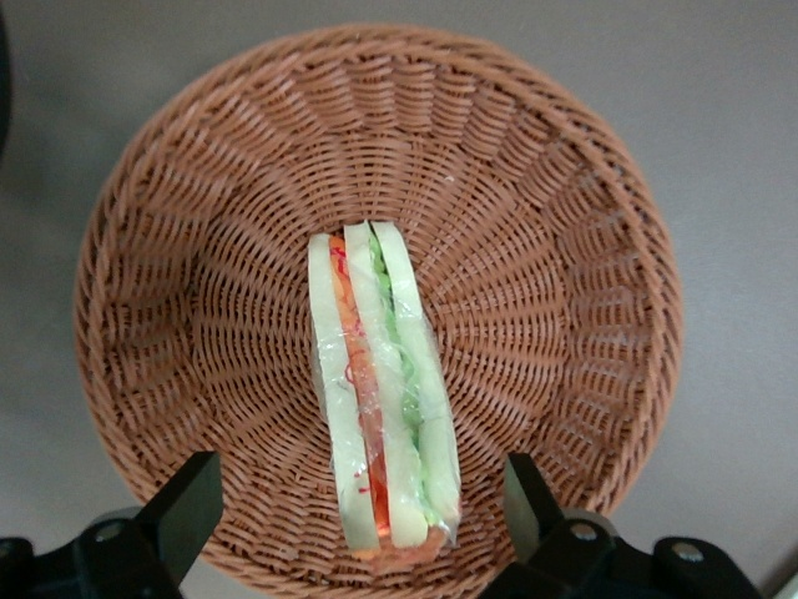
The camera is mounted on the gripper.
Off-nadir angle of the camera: 9 degrees
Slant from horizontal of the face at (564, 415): 61 degrees
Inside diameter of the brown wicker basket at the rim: 10.5 in
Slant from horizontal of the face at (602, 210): 64 degrees
